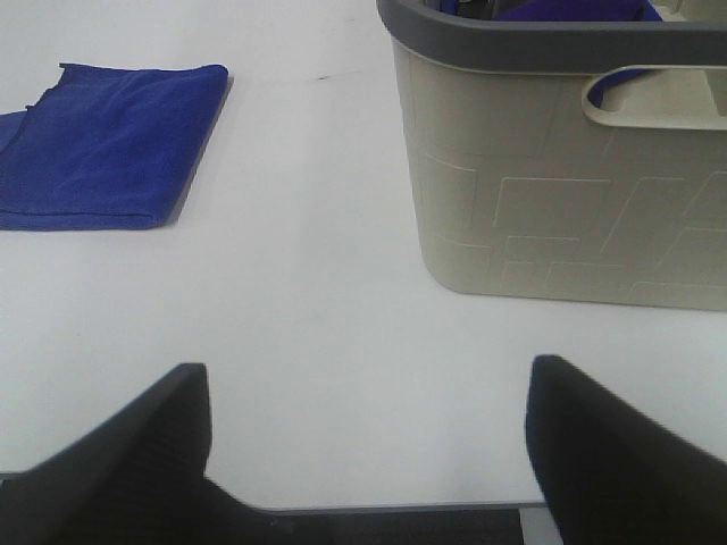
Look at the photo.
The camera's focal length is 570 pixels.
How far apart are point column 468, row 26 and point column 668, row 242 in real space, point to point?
16.8 cm

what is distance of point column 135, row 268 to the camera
40.8 cm

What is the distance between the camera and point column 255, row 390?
35.1 cm

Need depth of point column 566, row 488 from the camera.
10.2 cm

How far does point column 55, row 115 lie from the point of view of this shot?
50.1 cm

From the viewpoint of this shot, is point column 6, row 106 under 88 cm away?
Yep

